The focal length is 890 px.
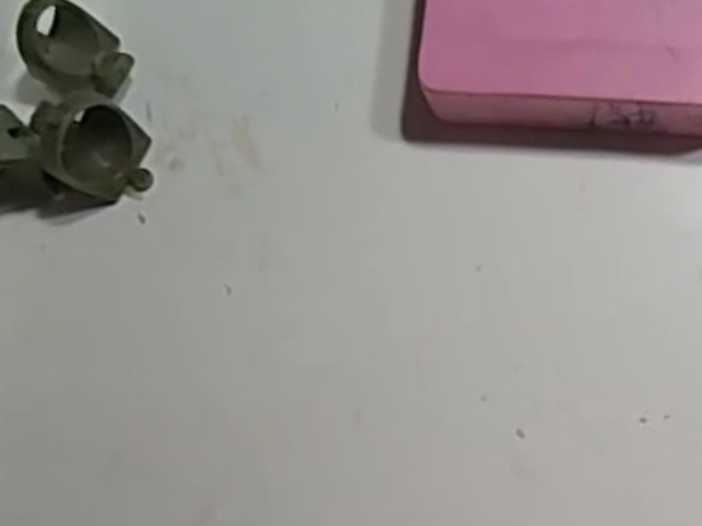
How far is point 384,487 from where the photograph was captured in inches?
8.89

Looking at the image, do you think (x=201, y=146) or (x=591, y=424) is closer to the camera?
(x=591, y=424)

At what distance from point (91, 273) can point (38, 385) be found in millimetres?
34

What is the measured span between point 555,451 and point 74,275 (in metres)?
0.142

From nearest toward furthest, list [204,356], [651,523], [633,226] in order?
[651,523], [633,226], [204,356]

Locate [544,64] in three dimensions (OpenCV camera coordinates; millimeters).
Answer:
(49, -49, 223)

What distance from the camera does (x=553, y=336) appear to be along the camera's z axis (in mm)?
226

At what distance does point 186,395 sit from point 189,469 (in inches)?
0.79

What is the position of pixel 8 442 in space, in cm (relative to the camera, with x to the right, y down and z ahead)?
(-9.3, 5.1, 26.0)

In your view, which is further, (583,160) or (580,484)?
(583,160)

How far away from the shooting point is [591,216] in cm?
23.0

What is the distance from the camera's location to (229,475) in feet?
0.788

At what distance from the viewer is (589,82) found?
0.220m

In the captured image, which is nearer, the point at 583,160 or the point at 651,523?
the point at 651,523

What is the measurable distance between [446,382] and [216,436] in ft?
0.212

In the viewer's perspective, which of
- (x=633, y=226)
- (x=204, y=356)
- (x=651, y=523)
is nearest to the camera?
(x=651, y=523)

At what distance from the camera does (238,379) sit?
24.6 centimetres

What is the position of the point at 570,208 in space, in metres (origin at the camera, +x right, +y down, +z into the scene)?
(0.058, -0.014, 0.232)

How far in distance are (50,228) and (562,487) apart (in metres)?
0.161

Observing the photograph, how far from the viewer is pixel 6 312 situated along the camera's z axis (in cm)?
26.9

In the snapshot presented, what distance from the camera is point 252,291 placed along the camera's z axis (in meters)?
0.252

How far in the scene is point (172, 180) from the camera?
0.264 m

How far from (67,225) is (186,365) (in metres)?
0.055
